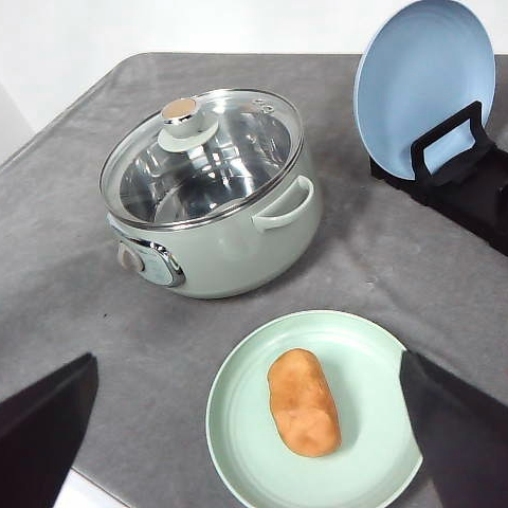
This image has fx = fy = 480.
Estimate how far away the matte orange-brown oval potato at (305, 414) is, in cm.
40.0
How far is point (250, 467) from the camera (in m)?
0.425
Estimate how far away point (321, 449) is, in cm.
39.4
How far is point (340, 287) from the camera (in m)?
0.535
